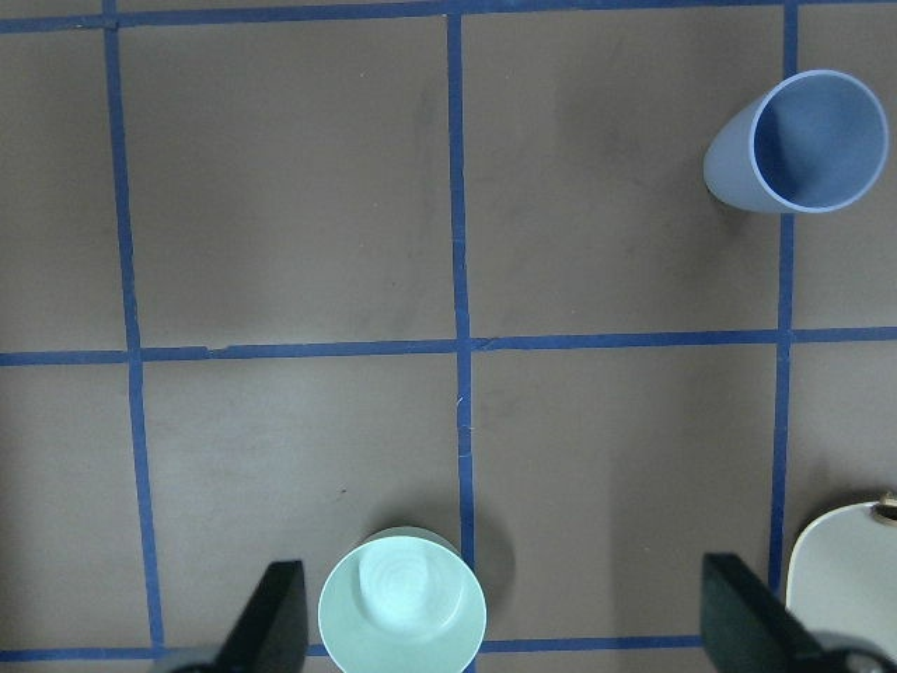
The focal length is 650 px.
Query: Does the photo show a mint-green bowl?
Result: Yes
